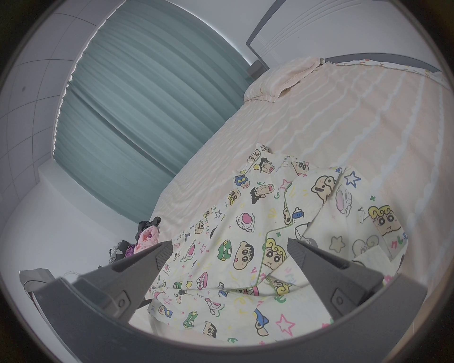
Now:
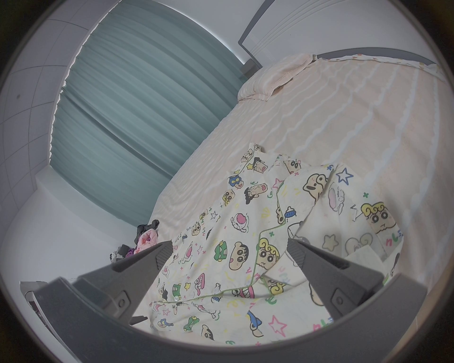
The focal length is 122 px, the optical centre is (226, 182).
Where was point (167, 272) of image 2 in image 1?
[168, 270]
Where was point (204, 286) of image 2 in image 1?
[206, 284]
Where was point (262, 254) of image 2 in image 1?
[268, 254]
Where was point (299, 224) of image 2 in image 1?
[307, 225]
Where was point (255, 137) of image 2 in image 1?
[262, 138]
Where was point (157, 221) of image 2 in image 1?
[158, 218]
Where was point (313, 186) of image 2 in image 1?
[322, 187]
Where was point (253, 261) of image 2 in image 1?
[258, 260]
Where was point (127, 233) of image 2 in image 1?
[128, 229]
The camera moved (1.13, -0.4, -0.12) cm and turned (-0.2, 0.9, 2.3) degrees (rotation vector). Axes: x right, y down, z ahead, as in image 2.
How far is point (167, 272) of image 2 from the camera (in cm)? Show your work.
Same point in image 1: (168, 270)
Lens distortion: too large to triangulate
Depth by eye ≈ 33.2 cm
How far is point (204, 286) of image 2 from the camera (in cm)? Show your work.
Same point in image 1: (206, 284)
Lens distortion: too large to triangulate
Depth by eye ≈ 20.8 cm
